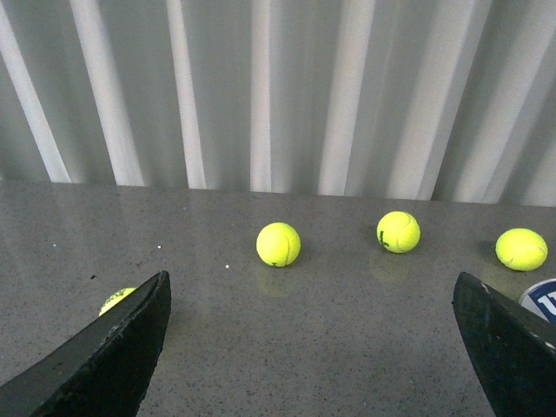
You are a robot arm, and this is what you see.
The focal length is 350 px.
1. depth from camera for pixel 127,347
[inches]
Approx. 3.0 in.
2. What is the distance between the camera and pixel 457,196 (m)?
Approx. 0.757 m.
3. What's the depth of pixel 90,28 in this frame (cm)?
Approx. 57.2 cm.
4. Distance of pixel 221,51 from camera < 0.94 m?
Yes.
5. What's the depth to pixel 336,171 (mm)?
Approx. 721 mm.
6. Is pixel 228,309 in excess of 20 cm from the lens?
Yes.
